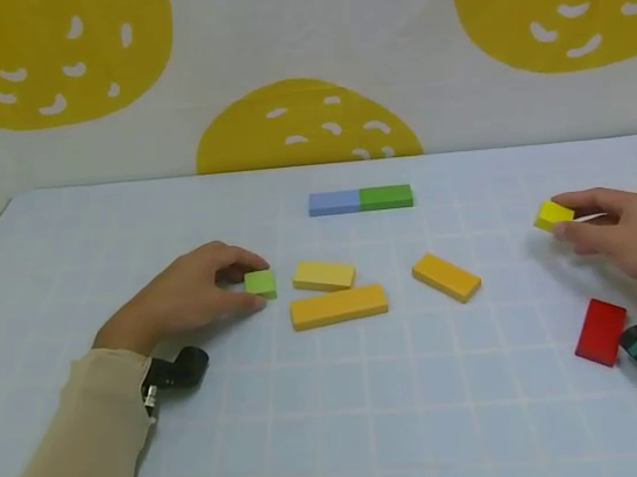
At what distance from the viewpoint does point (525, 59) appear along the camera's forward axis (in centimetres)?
59.2

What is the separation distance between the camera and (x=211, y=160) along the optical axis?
0.71m

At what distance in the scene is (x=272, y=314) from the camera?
1.759 ft

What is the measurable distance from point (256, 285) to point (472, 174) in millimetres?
312

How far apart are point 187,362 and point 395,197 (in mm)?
297

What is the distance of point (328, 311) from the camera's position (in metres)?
0.52

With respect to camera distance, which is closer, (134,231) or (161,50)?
(161,50)

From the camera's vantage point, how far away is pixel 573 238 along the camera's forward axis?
1.613 feet

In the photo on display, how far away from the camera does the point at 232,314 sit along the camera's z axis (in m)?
0.52

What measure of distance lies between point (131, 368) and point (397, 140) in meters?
0.44

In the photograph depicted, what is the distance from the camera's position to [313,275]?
0.55m

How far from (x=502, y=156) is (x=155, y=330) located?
479 mm

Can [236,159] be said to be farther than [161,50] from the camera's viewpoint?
Yes

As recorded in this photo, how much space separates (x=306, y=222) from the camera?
62.6 cm

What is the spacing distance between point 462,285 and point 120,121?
0.46 metres

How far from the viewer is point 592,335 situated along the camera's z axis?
1.538 feet

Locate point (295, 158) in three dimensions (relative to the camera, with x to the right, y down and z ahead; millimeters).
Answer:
(-30, -117, 707)

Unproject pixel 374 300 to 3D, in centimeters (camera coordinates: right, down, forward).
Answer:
(5.3, 6.4, 52.4)

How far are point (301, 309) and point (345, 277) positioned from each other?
0.187 ft

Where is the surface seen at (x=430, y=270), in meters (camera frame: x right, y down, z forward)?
(0.112, 0.035, 0.548)
